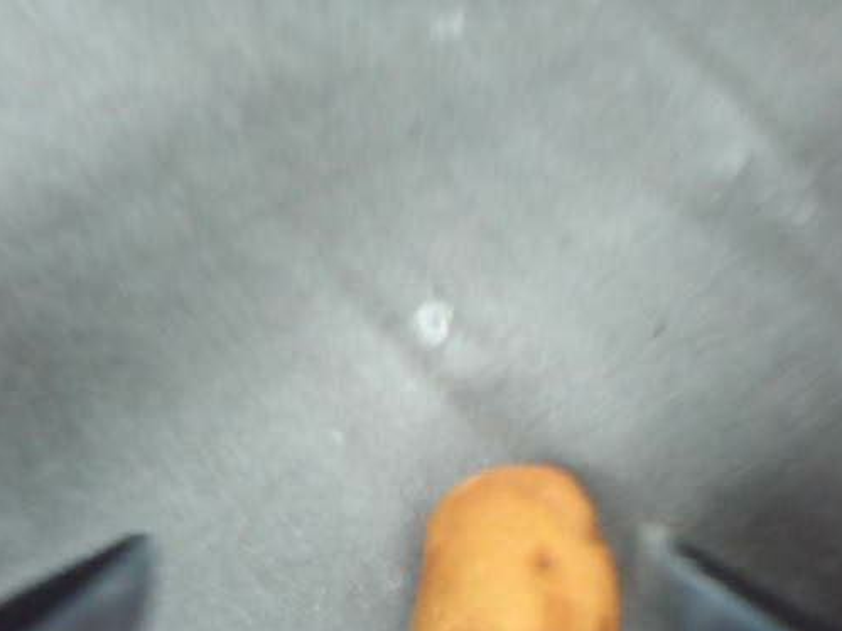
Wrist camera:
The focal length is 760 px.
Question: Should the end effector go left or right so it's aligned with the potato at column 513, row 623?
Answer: right

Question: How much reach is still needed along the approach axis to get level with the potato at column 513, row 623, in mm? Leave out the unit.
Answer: 56

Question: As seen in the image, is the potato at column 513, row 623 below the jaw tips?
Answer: yes

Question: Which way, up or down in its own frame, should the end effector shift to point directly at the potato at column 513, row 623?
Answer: down

